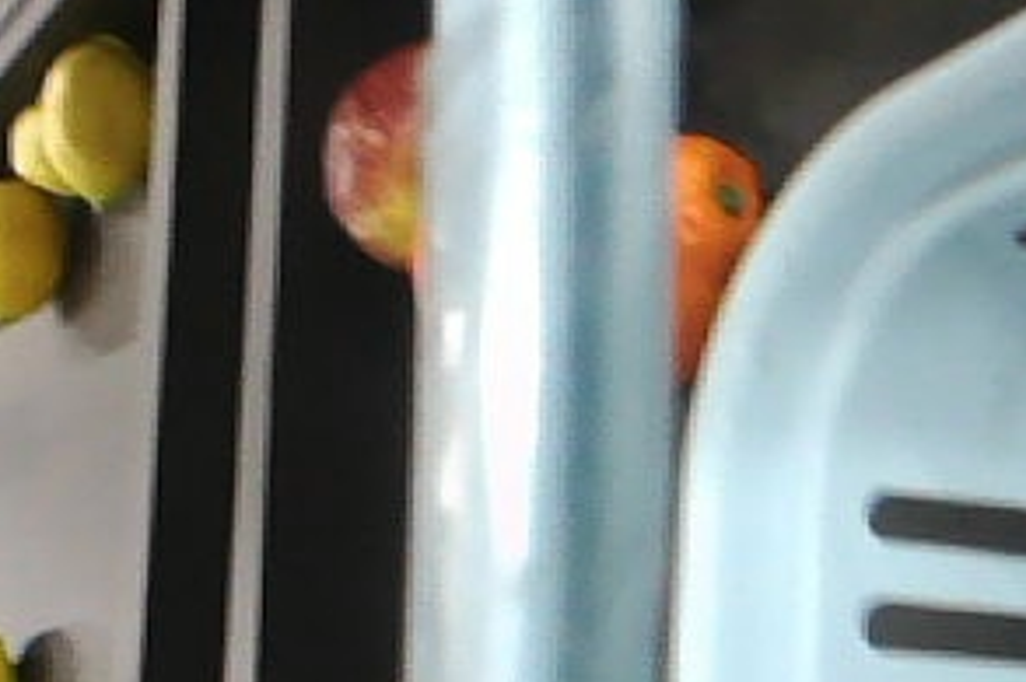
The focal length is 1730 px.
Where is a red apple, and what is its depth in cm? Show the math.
Position in the image: (372, 145)
Edge pixels: (369, 252), (376, 64)
Apparent span = √((376 - 369)² + (252 - 64)²) = 188 px
Physical span ≈ 6.2 cm
Depth = focal length · physical span / apparent span = 1730 · 6.2 / 188 = 57.1 cm
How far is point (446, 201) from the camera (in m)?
0.09
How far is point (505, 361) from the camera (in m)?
0.08
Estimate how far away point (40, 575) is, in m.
1.00
